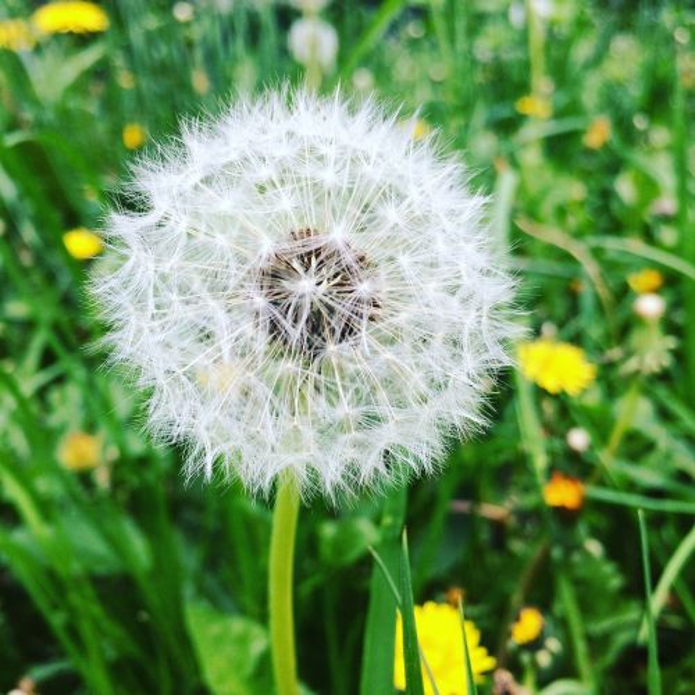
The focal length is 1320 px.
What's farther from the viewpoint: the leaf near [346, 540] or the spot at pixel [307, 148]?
The leaf near [346, 540]

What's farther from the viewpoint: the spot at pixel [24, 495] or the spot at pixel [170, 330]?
The spot at pixel [24, 495]

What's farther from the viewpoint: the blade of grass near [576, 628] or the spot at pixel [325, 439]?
The blade of grass near [576, 628]

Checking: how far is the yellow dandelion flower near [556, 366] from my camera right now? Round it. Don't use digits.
Forty-six centimetres

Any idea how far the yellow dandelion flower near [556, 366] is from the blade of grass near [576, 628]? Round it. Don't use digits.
Nine centimetres

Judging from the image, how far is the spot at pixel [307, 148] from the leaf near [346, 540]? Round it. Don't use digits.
Fourteen centimetres

